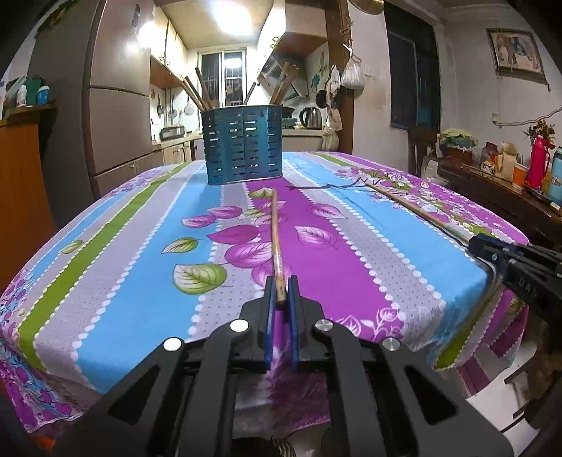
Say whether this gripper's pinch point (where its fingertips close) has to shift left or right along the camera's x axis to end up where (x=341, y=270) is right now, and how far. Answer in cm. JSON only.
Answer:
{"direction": "right", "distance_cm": 4.3}

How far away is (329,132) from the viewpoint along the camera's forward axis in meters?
1.421

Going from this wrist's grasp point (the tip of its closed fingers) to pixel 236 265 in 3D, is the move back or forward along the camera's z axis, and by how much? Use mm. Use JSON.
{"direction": "forward", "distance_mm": 29}

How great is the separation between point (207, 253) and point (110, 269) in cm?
9.9

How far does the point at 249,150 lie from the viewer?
1.197 ft

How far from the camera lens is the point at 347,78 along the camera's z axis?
112.4cm

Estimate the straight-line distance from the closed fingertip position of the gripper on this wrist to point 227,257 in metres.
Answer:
0.061

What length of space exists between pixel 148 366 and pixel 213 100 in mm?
3756

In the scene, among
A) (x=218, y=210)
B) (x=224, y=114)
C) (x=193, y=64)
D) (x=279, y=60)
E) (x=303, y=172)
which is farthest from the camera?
(x=193, y=64)

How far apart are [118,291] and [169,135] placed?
123.54 inches

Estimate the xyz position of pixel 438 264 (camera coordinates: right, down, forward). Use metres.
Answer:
(0.133, 0.027, 0.147)

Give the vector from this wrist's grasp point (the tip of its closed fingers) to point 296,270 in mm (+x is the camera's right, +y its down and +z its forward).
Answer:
(11, -8, 22)

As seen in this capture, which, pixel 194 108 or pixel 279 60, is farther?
pixel 194 108

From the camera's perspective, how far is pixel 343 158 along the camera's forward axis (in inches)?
26.34

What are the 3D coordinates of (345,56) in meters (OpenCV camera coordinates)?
(0.444, -1.248, 1.094)

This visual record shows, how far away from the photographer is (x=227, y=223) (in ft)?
0.747

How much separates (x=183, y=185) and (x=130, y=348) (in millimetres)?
359

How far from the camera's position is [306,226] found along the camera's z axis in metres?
0.215

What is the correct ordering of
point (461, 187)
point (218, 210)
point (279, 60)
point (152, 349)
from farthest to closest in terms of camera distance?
1. point (279, 60)
2. point (461, 187)
3. point (218, 210)
4. point (152, 349)

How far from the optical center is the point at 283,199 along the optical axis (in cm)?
28.9

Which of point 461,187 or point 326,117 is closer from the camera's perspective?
point 461,187

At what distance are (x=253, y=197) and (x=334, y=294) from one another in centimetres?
20.9

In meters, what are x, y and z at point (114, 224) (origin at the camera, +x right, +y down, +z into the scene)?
(-0.238, -0.012, 0.239)

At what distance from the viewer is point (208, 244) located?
188mm

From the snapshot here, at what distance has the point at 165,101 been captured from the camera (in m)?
2.494

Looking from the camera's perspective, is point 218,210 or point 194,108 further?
point 194,108

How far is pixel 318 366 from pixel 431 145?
2.157 meters
